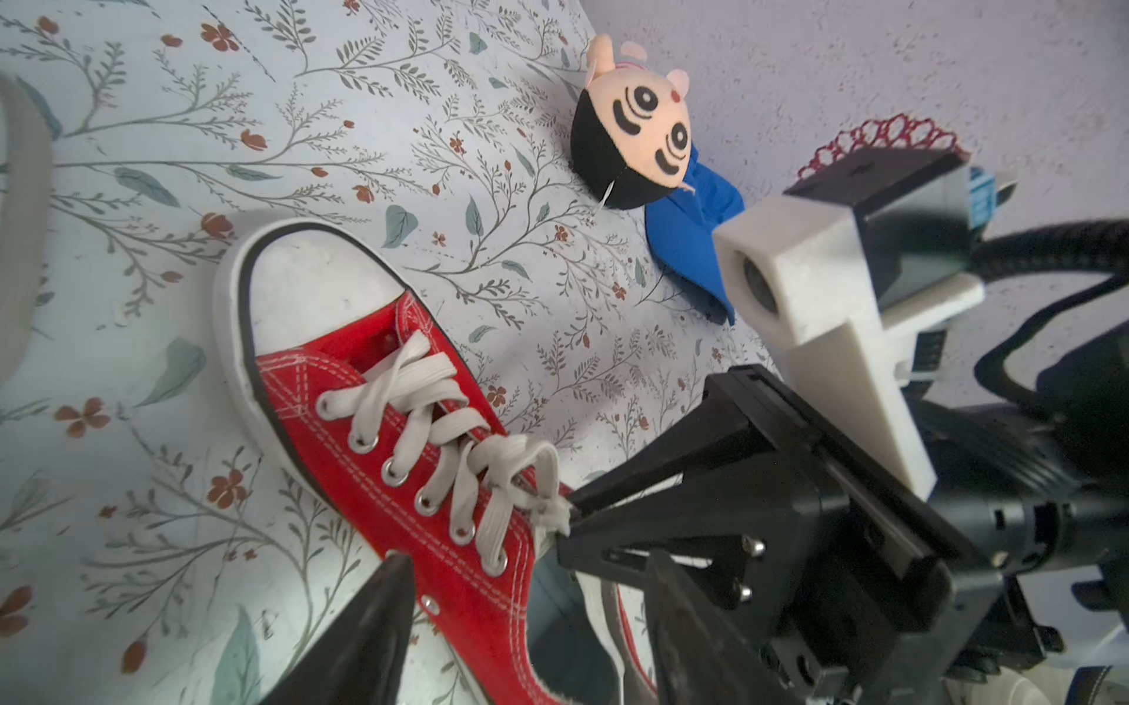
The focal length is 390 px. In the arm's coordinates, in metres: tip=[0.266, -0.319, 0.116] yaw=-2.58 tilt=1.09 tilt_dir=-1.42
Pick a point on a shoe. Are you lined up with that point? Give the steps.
Shoe: pixel (362, 405)
Spot straight below the gripper: (385, 570)
Gap right in the image ~ -0.033 m
Gap up in the image ~ 0.051 m
Image right, in the arm's axes = (cos(yaw), sin(yaw)) = (cos(-2.58), sin(-2.58)) = (-0.846, -0.533)
Image up, in the arm's axes = (-sin(yaw), cos(yaw)) = (0.533, -0.846)
Move = gap right * image right + gap up * image up = -0.033 * (-0.846, -0.533) + 0.051 * (0.533, -0.846) = (0.055, -0.026) m
Target = tip + move = (0.266, -0.319) + (0.055, -0.026) = (0.321, -0.345) m
Length of the move = sqrt(0.055**2 + (-0.026)**2) = 0.061 m
Lined up (within 0.02 m)? 0.061 >= 0.02, so no
